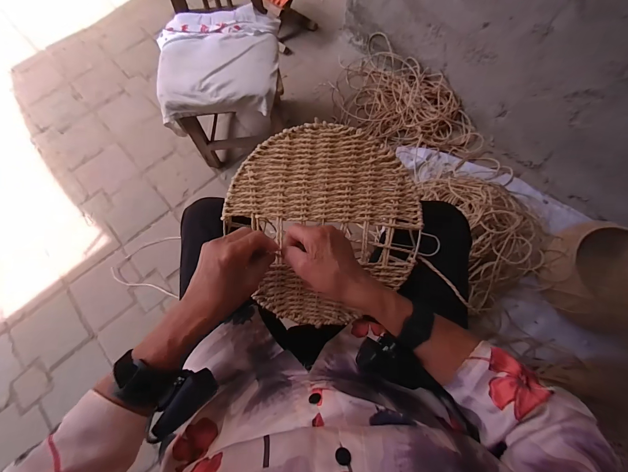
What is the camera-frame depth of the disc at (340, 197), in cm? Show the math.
Opposite edges: (324, 121), (324, 325)
Real size parallel to the image plane ≈ 29.4 cm
Size in the image = 325 - 121 = 204 px
Focal length ≈ 290 px
Distance = focal length * real size / size in the image = 290 * 29.4 / 204 = 41.8 cm
